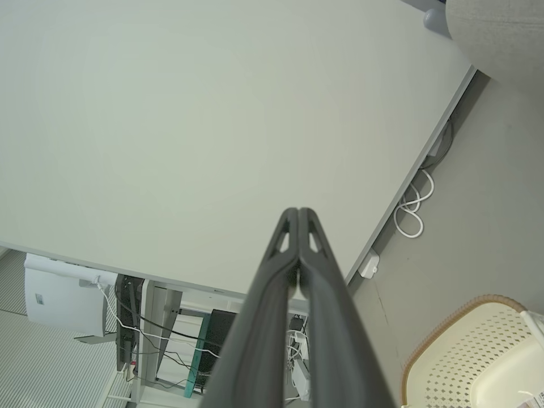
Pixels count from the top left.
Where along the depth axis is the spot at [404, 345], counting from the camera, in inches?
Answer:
27.4 in
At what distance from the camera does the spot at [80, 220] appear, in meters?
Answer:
0.848 m
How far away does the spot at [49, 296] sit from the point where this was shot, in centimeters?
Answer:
99.0 cm
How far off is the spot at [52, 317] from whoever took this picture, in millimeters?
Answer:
1022 mm
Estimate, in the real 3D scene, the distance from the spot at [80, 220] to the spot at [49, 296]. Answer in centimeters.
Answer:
36.4 cm
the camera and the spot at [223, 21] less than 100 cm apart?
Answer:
Yes
